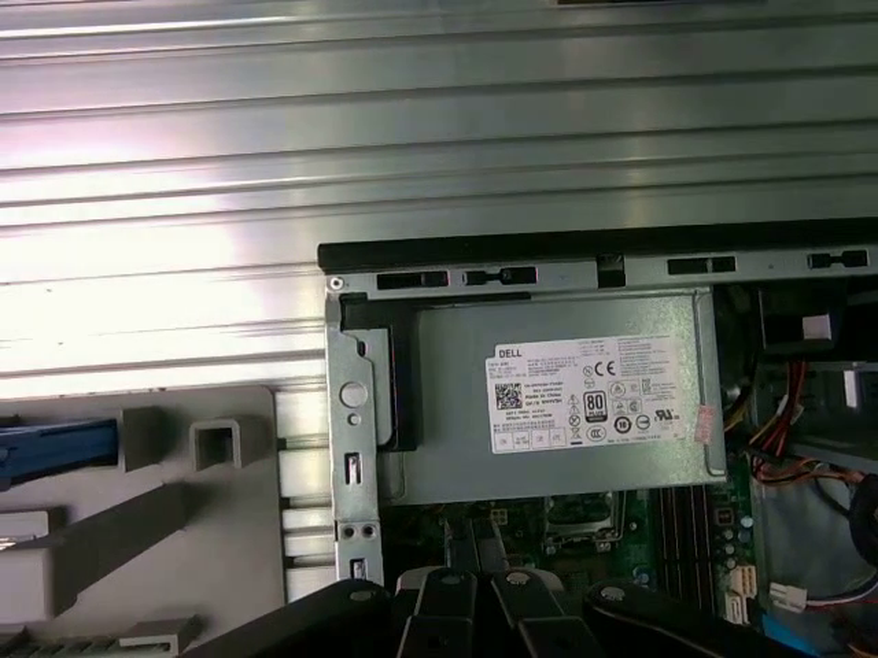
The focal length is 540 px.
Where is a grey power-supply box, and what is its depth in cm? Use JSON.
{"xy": [563, 398], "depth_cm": 21.4}
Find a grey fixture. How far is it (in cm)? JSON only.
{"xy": [165, 528], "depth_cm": 33.3}
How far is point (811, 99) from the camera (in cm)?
39.0
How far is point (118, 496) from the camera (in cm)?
35.7
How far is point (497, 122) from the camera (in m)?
0.384
